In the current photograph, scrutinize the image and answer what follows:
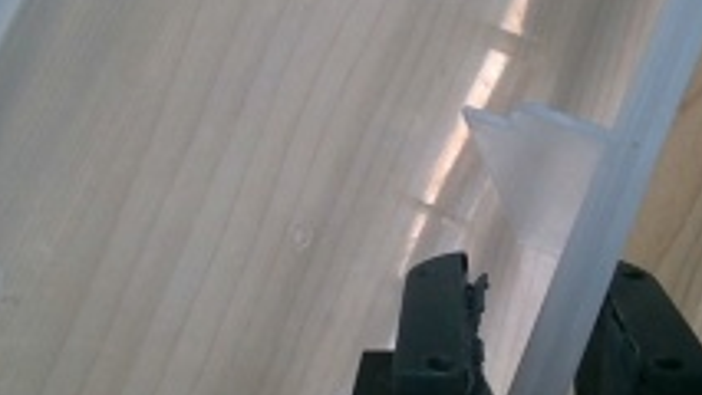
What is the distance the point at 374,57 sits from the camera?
0.20 m

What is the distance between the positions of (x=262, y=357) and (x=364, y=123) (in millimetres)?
67

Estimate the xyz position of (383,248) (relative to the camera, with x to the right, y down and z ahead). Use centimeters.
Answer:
(0.9, 1.3, 18.6)

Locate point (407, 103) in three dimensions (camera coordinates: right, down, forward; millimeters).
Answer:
(15, -25, 193)

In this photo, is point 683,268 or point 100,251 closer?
point 683,268

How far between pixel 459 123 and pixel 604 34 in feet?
0.14

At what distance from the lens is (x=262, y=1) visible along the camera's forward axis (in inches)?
8.38

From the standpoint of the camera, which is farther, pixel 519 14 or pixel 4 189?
pixel 4 189

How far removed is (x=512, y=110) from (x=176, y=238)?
9.6cm

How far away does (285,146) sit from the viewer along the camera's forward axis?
200 millimetres

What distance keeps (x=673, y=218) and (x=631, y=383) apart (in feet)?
0.35

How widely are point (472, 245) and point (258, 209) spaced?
0.192 feet

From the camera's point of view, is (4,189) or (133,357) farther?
(4,189)

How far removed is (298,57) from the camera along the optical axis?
0.20 meters

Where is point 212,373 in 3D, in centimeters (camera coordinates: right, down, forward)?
(-3.6, 4.6, 19.0)

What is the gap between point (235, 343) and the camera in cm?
19.0

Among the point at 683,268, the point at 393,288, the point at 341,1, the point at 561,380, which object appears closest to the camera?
the point at 561,380

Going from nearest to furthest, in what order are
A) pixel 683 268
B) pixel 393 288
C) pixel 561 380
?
1. pixel 561 380
2. pixel 683 268
3. pixel 393 288

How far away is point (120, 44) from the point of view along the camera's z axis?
0.22 m

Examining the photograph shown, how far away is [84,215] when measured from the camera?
21.2 centimetres

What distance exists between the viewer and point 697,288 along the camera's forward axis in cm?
16.1

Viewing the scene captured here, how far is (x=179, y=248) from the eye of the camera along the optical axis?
0.660ft

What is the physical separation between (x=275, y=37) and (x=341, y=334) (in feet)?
0.28
